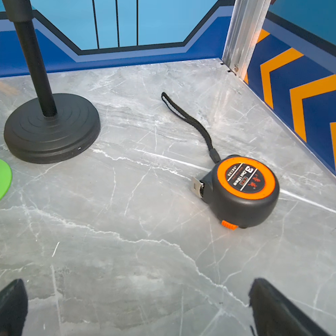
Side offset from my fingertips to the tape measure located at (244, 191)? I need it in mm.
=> 86 mm right
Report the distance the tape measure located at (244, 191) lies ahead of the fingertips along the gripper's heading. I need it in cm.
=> 8.7 cm
